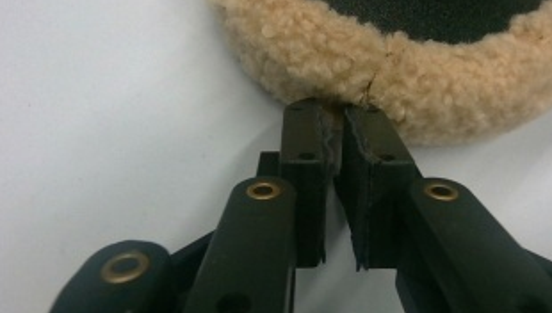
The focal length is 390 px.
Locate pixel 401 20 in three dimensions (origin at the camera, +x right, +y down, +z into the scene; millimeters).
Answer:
(35, -38, 103)

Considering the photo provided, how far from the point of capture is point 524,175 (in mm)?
111

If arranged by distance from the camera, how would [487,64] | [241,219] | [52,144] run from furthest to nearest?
[52,144]
[487,64]
[241,219]

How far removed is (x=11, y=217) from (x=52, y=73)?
4.5 cm

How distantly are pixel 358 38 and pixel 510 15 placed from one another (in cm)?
4.6

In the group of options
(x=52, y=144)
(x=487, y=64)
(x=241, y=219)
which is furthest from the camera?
(x=52, y=144)

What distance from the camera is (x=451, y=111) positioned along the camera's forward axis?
3.70 inches

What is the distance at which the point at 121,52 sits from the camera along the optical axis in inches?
5.01

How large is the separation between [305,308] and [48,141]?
8.6cm

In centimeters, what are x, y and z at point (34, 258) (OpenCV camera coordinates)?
(-6.0, 2.6, 10.2)

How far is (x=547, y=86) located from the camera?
0.313ft

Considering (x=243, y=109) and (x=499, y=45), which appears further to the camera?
(x=243, y=109)

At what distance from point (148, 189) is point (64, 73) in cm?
4.8

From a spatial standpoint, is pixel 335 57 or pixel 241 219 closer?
pixel 241 219

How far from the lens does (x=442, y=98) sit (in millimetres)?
93

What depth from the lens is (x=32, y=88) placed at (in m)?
0.122

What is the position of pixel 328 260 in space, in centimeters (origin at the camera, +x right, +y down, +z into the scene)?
(1.4, 2.7, 10.2)

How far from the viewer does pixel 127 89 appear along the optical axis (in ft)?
0.400

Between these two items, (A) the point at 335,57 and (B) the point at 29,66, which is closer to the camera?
(A) the point at 335,57

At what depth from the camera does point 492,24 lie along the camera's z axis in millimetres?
102

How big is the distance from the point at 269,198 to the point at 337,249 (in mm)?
39

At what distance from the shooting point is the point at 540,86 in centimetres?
9.4
